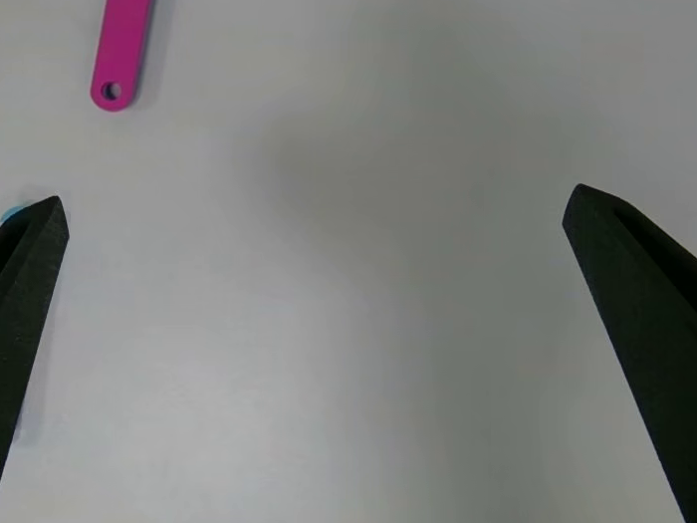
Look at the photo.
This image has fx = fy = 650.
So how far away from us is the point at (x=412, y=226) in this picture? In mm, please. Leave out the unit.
310

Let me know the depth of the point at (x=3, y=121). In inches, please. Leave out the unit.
11.7

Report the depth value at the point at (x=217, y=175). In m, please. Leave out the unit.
0.304

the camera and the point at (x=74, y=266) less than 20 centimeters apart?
No.

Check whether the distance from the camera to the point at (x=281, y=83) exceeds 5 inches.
Yes.

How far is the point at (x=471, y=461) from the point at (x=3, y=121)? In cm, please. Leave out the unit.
27.7

